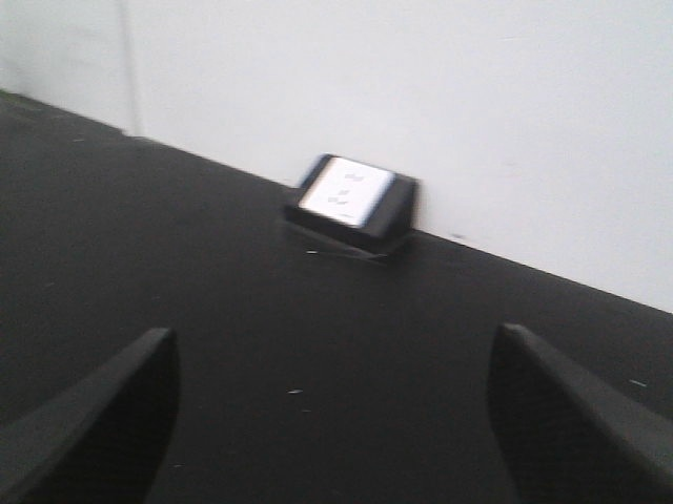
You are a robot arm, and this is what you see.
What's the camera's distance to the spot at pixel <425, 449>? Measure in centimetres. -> 36.9 cm
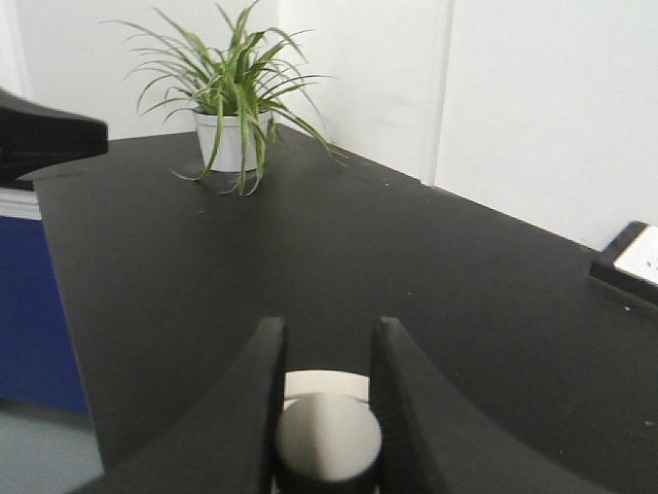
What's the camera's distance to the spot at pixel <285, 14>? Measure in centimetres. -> 152.0 cm
